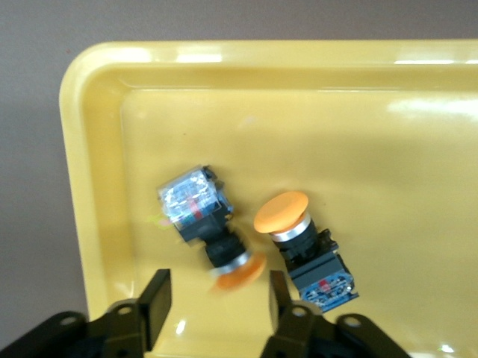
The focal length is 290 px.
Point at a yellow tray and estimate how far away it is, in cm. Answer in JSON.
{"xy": [364, 126], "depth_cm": 18.8}
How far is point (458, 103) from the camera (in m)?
0.181
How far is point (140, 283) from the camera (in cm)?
22.5
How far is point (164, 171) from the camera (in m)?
0.204
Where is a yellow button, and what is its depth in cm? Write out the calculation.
Location: (281, 212)
Edge pixels: (255, 228), (306, 197)
Size in pixels = sqrt((306 - 255)^2 + (228 - 197)^2) = 60 px
Physical size ≈ 3.8 cm
Distance from the camera = focal length * physical size / size in pixels = 290 * 3.8 / 60 = 18.4 cm
